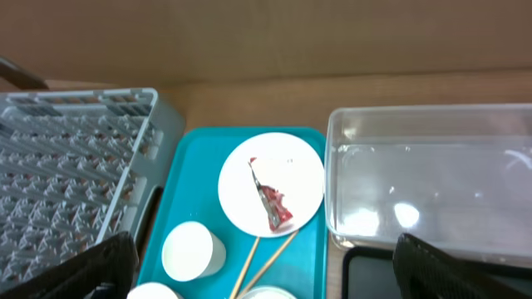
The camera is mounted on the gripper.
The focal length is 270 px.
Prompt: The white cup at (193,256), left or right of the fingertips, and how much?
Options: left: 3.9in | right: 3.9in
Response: left: 3.9in

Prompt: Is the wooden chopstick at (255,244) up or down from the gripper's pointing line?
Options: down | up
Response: down

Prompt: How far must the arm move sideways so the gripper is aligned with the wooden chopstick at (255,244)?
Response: Left: 0.6in.

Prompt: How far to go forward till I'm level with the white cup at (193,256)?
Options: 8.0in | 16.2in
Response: 8.0in

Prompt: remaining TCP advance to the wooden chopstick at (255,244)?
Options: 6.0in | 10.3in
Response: 10.3in

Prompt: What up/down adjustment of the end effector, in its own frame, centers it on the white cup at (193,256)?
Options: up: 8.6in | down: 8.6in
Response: down: 8.6in

